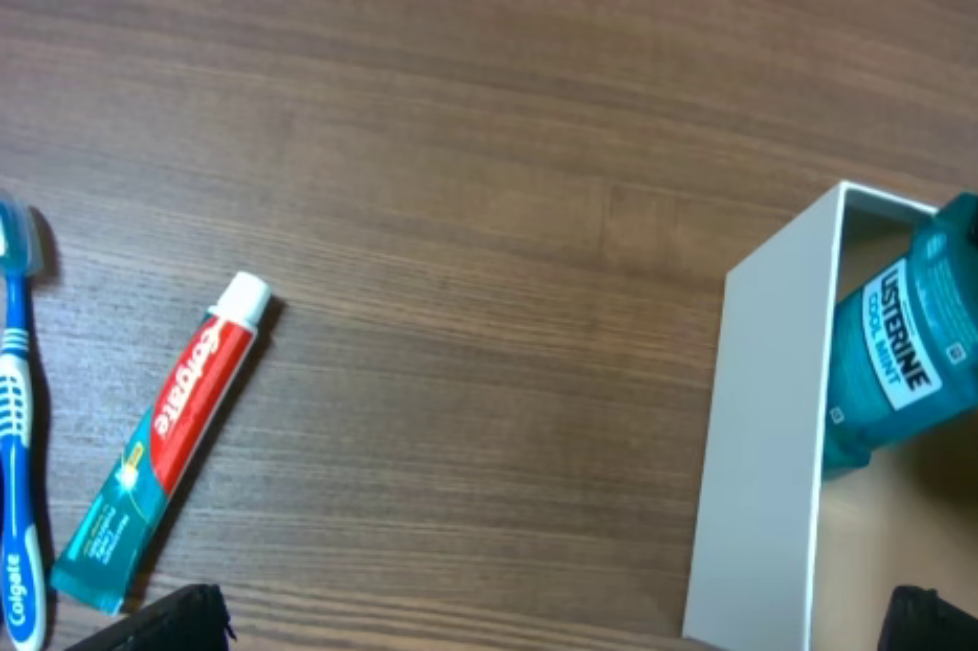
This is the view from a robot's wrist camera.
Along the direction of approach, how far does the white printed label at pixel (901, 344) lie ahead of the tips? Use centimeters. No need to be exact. Around 15 cm
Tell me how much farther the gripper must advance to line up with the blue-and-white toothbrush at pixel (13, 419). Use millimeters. Around 161 mm
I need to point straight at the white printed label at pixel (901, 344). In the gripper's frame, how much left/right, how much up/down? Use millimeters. Right 124 mm; down 24 mm
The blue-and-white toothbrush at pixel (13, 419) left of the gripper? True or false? True
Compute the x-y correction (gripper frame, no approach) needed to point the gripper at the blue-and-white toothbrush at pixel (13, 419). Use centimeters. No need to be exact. Left 22 cm; down 6 cm
